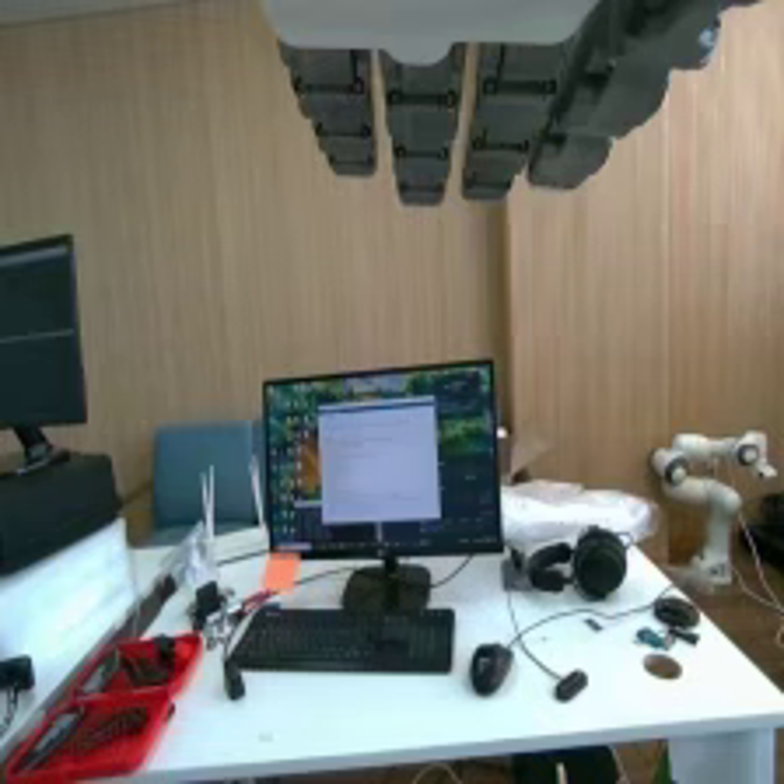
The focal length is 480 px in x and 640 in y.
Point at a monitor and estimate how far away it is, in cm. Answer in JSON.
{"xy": [383, 463], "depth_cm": 108.7}
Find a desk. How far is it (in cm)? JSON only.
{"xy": [418, 701], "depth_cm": 81.2}
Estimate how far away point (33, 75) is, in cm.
267.0
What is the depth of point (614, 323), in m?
2.585
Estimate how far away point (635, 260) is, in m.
2.569
